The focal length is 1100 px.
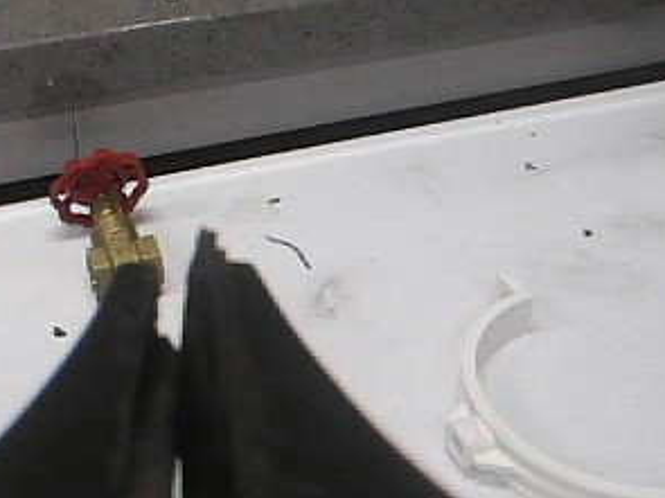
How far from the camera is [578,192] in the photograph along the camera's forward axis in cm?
62.1

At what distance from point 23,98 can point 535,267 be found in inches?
10.78

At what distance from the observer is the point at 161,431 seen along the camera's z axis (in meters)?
0.10

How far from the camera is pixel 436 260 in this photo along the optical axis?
569mm

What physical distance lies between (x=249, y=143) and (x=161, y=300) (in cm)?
14.6

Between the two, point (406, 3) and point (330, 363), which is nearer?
point (330, 363)

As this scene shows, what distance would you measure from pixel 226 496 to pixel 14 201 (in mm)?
536

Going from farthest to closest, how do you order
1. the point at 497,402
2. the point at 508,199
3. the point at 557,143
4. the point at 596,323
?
the point at 557,143, the point at 508,199, the point at 596,323, the point at 497,402

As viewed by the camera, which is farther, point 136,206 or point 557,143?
point 557,143

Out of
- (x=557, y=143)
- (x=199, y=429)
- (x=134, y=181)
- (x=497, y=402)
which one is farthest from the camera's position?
(x=557, y=143)

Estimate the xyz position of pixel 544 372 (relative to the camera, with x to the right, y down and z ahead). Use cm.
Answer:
(9.0, 5.2, 50.6)

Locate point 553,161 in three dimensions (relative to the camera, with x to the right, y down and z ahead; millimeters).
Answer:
(124, -51, 648)

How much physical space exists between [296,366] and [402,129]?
578mm

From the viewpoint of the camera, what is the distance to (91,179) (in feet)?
1.81

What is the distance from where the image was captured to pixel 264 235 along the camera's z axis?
580 mm

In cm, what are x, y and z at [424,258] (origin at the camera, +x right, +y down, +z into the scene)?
(4.6, 0.4, 57.0)

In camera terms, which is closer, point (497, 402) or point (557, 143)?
point (497, 402)

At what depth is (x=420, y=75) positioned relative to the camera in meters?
0.66

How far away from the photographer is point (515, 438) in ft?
1.48

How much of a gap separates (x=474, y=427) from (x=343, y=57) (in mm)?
245

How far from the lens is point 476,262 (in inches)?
22.38

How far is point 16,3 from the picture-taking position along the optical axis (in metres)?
0.58

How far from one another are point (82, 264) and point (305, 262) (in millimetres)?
113
